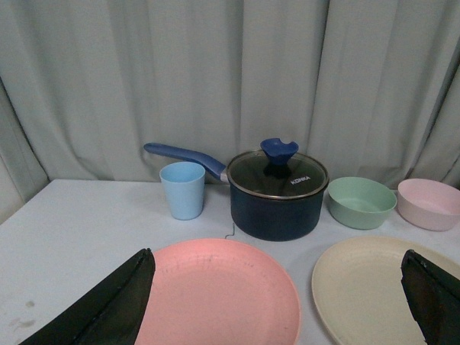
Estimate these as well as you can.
> If this image were rotated 180 degrees, which side of the gripper would the light blue cup be on, right or left?
right
> If the image is split into two equal columns numbered 0 and 1 from the left, which holds the cream plate @ (360,299), column 1 or column 0?
column 1
